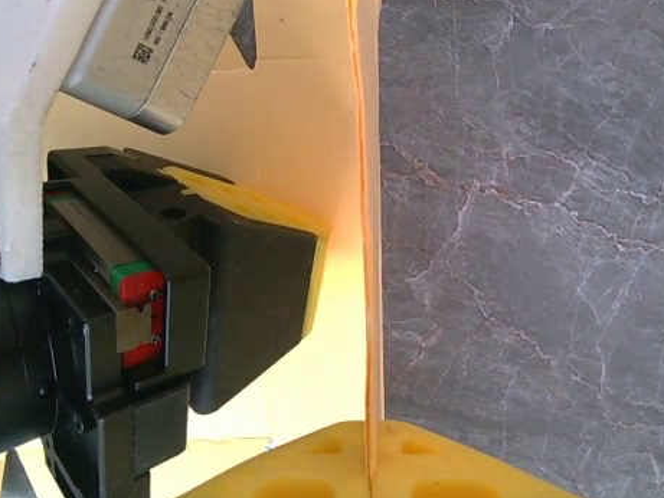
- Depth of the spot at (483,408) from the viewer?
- 219 mm.
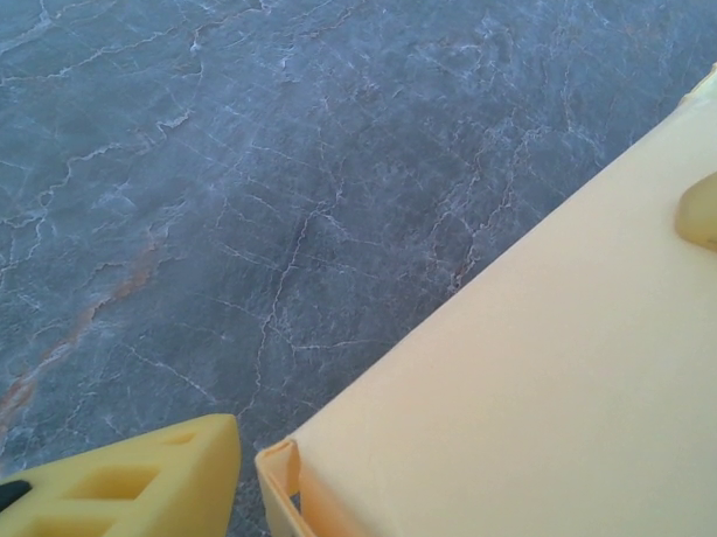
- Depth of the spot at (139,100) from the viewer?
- 174 mm.
